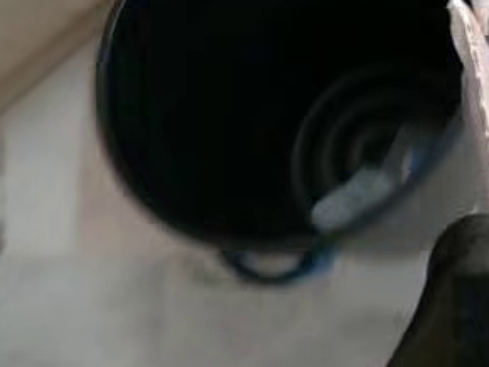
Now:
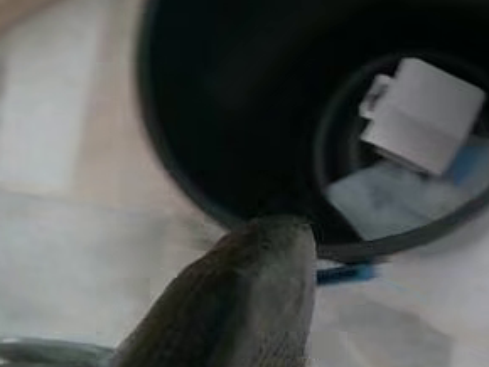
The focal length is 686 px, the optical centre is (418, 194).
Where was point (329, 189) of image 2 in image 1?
[312, 209]
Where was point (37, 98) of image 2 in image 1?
[36, 169]
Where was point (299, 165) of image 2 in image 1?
[277, 190]
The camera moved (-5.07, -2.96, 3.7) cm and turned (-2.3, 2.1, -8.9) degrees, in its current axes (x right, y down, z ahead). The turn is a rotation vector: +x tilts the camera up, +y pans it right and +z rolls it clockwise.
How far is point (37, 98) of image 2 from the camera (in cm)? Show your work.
In image 1: (36, 169)
Lens distortion: small
With the camera's turn undone = (36, 169) rotated by (2.3, -2.1, 8.9) degrees = (12, 78)
Disparity in x = 12 - 37 = -25 px
Pixels from centre = 12 - 418 = -406 px
Depth = (focal length · move right - pixels from centre · move ahead) / disparity = (686 · (-5.07) - (-406) · 3.7) / (-25) = (-3478.02 - (-1502.2)) / (-25) = -1975.82 / (-25) = 79.0 cm
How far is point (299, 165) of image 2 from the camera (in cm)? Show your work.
In image 1: (277, 190)
Lens distortion: small
With the camera's turn undone = (277, 190) rotated by (2.3, -2.1, 8.9) degrees = (255, 138)
Disparity in x = 255 - 299 = -44 px
Pixels from centre = 255 - 418 = -163 px
Depth = (focal length · move right - pixels from centre · move ahead) / disparity = (686 · (-5.07) - (-163) · 3.7) / (-44) = (-3478.02 - (-603.1)) / (-44) = -2874.92 / (-44) = 65.3 cm
